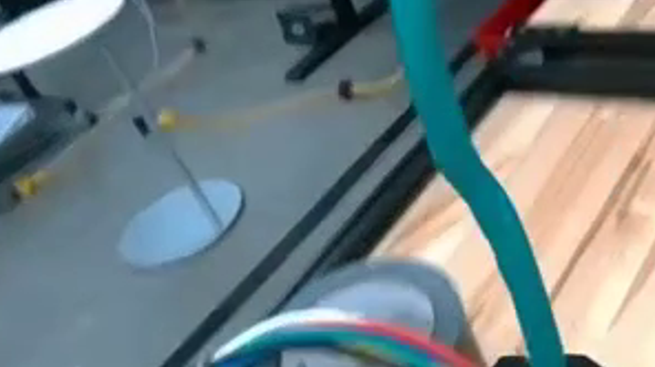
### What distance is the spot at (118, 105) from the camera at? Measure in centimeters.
Roughly 342.9cm.

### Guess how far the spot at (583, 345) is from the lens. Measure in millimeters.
369mm or so.

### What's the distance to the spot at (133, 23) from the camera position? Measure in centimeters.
Roughly 434.9cm.

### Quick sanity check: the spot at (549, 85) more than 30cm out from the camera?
Yep.

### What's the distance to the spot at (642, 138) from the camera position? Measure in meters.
The spot at (642, 138) sits about 0.493m away.

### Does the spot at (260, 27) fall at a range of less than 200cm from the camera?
Nope.

